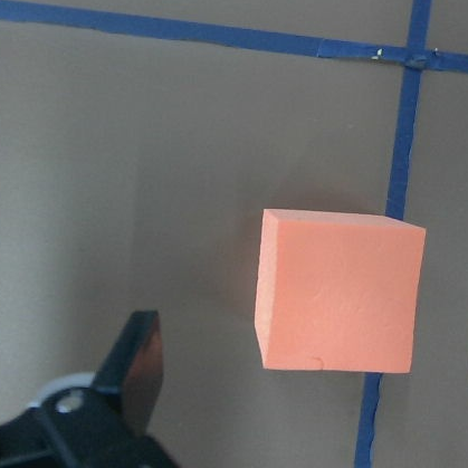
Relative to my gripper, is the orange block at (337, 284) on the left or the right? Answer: Right.
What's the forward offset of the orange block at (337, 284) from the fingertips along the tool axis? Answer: Close to 0.052 meters.
